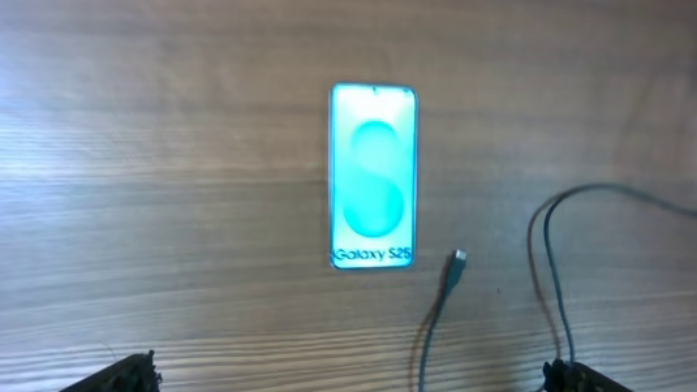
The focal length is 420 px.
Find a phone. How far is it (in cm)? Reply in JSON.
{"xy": [374, 111], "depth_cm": 33.3}
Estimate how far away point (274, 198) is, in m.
0.33
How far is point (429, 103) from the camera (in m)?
0.35
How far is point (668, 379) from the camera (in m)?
0.45
